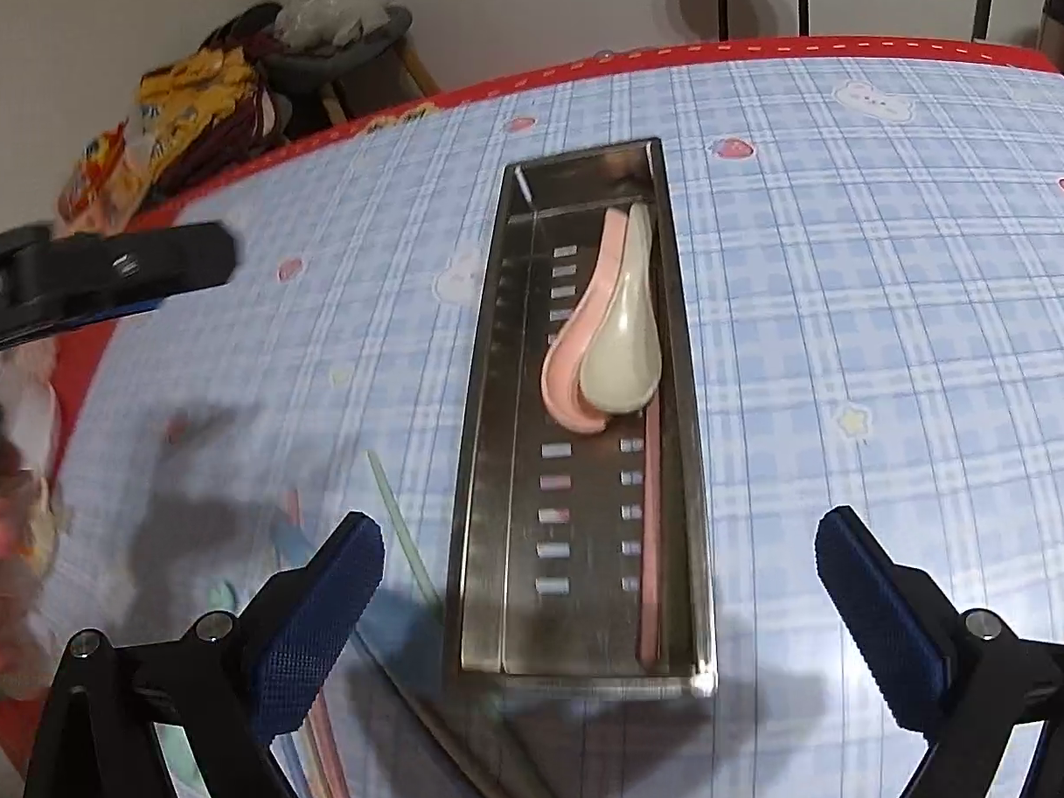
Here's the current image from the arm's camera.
**The metal tray near 547,505 — how wide is it in reality?**
9.4 cm

**What's the distance from my viewpoint to the white spoon near 621,367?**
24.1 cm

